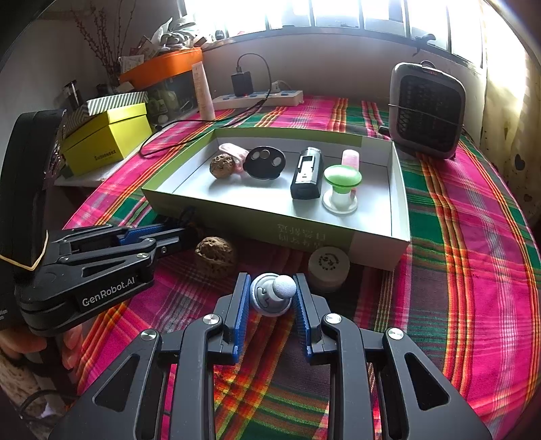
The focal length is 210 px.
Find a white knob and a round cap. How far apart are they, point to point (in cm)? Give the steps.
White knob: at (271, 294), depth ~ 10.7 cm
Round cap: at (328, 267), depth ~ 12.4 cm
Offset across the image ~ 3.7 cm
Depth offset = 12.4 - 10.7 = 1.7 cm
Total distance = sqrt(offset across the image**2 + depth offset**2) = sqrt(3.7**2 + 1.7**2) = 4.1 cm
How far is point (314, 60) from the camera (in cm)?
44.1
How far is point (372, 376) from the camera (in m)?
0.087
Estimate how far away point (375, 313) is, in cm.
11.5
